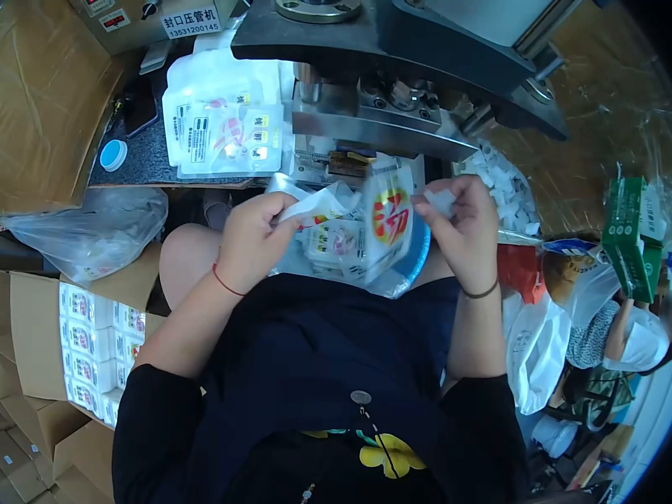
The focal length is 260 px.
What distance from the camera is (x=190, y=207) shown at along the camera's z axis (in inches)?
34.60

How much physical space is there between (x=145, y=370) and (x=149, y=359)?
0.02 meters

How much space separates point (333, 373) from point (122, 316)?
2.682 feet

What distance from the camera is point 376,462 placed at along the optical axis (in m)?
0.19

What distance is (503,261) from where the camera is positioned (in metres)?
0.70

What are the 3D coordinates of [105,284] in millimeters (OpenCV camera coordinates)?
(-818, 120, 653)

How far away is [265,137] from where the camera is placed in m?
0.36

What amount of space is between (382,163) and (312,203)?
12.1cm

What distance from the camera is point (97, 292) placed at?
64.6 cm

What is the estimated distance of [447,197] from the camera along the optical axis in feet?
0.89

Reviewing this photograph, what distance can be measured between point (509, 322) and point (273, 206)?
896 mm

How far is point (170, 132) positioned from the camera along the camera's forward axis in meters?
0.32

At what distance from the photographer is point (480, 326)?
11.30 inches

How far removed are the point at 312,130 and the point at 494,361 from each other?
408 millimetres

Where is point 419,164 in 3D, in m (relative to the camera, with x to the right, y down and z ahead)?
(0.144, -0.147, 0.409)

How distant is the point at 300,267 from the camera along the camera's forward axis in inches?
24.18

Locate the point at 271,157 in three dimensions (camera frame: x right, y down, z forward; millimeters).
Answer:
(-95, -143, 367)
